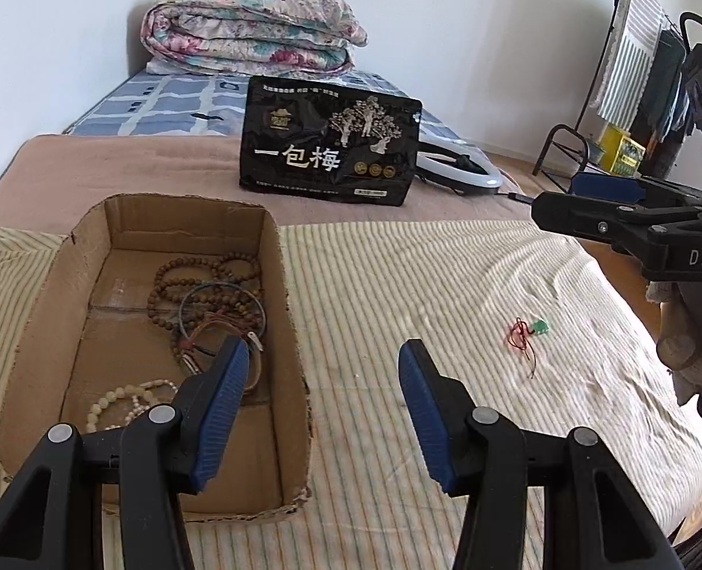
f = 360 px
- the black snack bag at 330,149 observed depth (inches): 17.4
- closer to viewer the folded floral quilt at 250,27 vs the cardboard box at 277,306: cardboard box
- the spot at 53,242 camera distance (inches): 10.9
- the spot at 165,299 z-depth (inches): 10.7
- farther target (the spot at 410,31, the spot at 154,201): spot at 410,31
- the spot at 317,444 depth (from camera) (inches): 9.0
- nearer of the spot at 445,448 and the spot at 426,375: spot at 445,448
